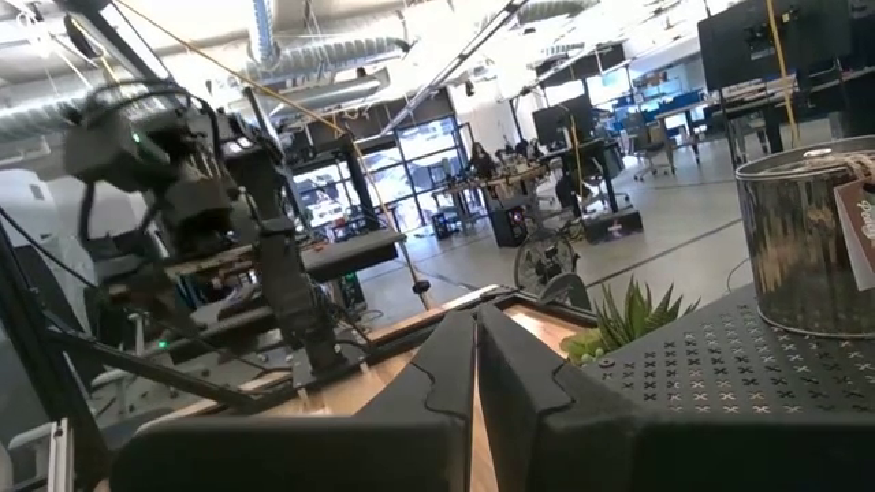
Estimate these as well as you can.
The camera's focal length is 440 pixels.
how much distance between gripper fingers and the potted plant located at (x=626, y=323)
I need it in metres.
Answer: roughly 0.339m
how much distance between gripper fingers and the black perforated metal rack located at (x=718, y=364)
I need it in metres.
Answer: roughly 0.199m
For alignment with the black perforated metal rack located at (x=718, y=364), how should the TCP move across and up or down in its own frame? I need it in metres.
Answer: right by 0.144m, down by 0.087m
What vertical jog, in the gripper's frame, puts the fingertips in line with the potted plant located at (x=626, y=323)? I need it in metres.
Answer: down by 0.149m
